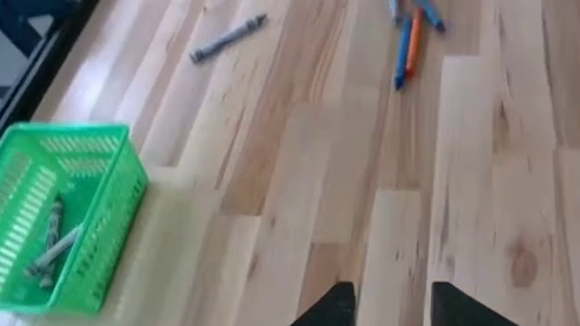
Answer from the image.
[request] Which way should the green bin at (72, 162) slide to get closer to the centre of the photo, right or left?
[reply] right
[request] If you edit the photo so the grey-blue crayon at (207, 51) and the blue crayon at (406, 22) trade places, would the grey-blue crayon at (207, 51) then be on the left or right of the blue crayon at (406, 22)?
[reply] right
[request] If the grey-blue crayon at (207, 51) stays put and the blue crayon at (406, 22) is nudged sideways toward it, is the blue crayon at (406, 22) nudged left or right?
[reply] left
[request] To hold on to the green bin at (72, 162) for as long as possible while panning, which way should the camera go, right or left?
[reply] left
